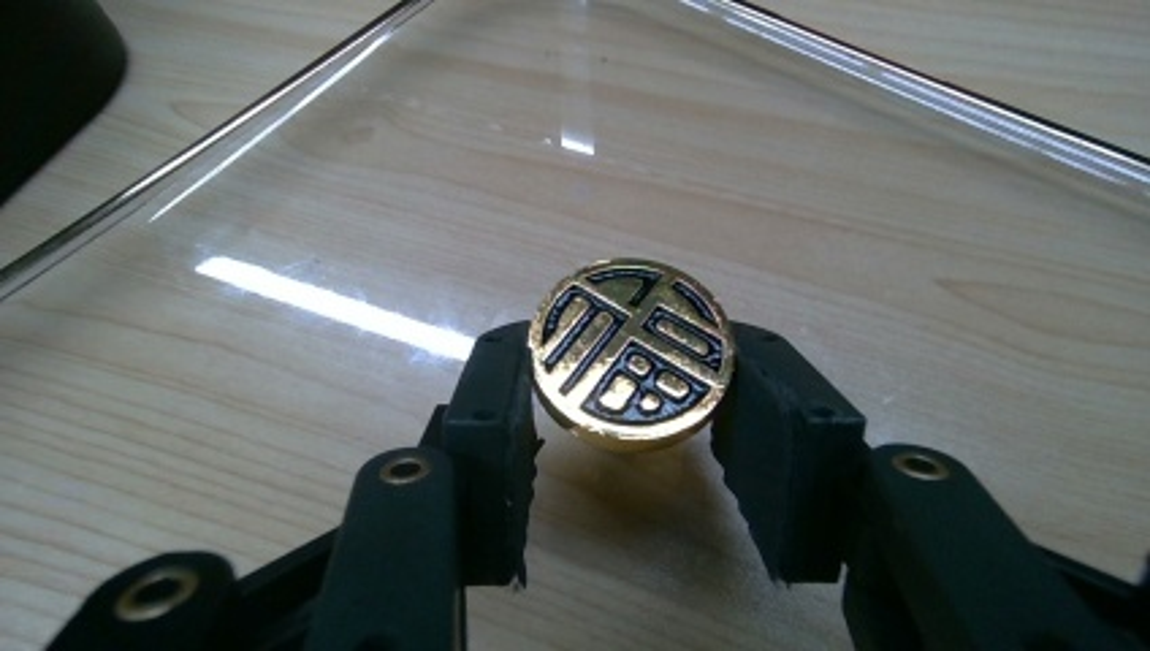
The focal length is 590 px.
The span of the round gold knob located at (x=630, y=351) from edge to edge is 3.0 cm.
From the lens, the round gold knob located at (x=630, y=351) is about 8.6 cm away.
